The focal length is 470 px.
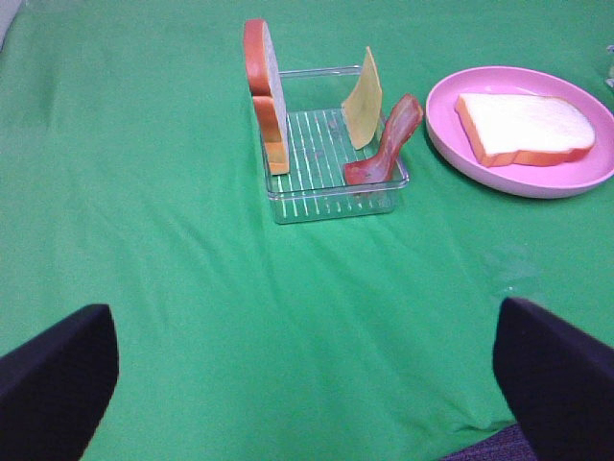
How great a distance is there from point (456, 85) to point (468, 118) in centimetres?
6.7

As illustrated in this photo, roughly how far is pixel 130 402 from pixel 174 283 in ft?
0.34

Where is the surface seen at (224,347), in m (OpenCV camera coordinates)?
(-0.065, 0.111, 0.382)

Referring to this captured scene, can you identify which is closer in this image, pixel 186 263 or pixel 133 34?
pixel 186 263

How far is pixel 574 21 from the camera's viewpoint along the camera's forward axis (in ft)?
2.38

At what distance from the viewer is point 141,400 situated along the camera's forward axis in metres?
0.35

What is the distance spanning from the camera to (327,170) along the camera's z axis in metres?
0.51

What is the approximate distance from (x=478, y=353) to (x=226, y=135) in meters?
0.35

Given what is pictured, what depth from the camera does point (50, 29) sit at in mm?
689

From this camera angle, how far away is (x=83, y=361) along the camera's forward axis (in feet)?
0.34

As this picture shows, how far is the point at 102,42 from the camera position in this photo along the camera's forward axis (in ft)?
2.20

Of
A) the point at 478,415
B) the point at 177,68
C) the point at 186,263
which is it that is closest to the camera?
the point at 478,415

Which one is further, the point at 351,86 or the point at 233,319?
the point at 351,86

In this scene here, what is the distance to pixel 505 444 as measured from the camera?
0.33 m

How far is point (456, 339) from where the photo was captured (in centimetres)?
39.0

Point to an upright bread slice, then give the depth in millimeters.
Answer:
(264,96), 434 millimeters

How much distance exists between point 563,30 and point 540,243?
421mm

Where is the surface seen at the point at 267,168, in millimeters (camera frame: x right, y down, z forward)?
(-39, -42, 487)
